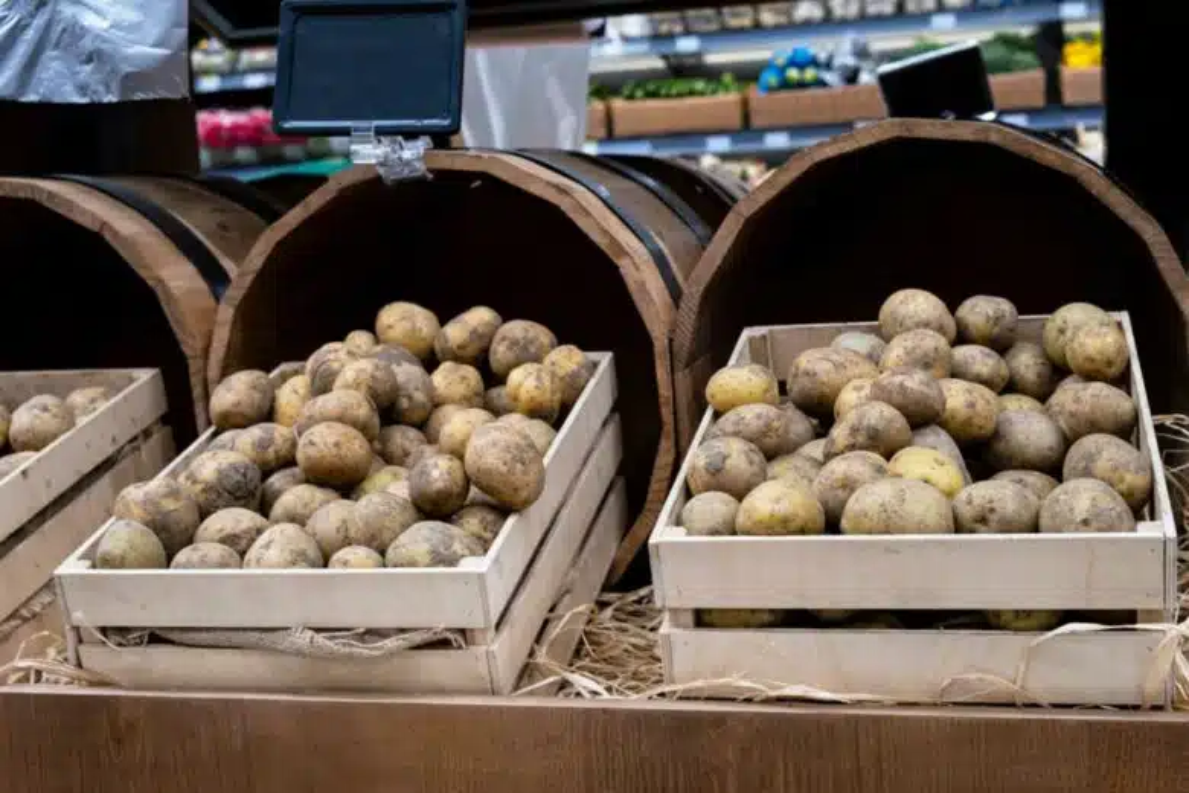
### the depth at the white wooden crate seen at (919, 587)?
1.52 meters

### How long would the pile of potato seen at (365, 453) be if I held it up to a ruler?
0.45 meters

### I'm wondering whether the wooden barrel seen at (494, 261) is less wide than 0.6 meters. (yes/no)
yes

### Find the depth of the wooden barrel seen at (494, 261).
2.27 meters

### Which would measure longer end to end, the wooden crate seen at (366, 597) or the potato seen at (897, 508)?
the wooden crate

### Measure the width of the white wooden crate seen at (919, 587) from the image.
0.38 meters

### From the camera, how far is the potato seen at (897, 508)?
1.54 meters

